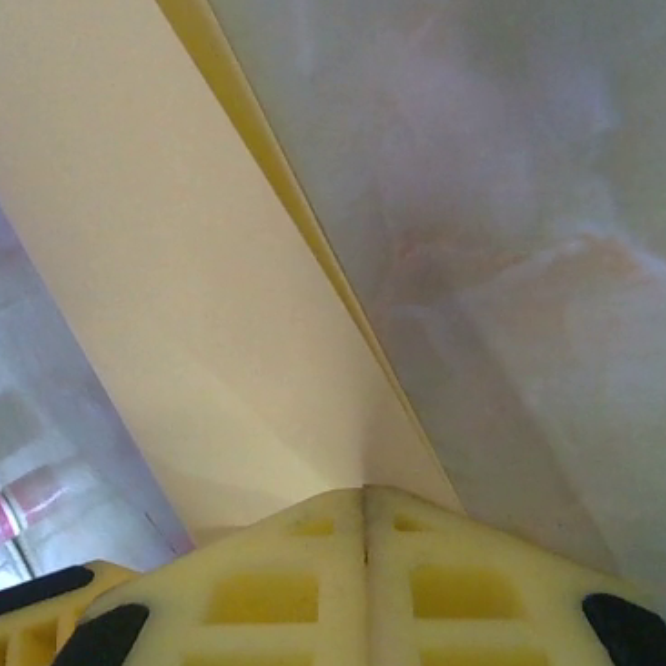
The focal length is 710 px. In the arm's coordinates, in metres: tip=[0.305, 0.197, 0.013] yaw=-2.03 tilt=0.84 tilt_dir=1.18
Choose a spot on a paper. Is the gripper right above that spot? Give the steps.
Paper: pixel (252, 393)
Spot straight below the gripper: (380, 511)
Error right in the image ≈ -0.026 m
Error up in the image ≈ 0.006 m
Image right, in the arm's axes = (cos(yaw), sin(yaw)) = (cos(-2.03), sin(-2.03)) = (-0.443, -0.896)
Image up, in the arm's axes = (-sin(yaw), cos(yaw)) = (0.896, -0.443)
Move = error right * image right + error up * image up = -0.026 * (-0.443, -0.896) + 0.006 * (0.896, -0.443) = (0.017, 0.021) m
Target = tip + move = (0.305, 0.197) + (0.017, 0.021) = (0.322, 0.218) m
Distance to move = sqrt(0.017^2 + 0.021^2) = 0.027 m
Lined up (within 0.02 m)? 0.027 >= 0.02, so no
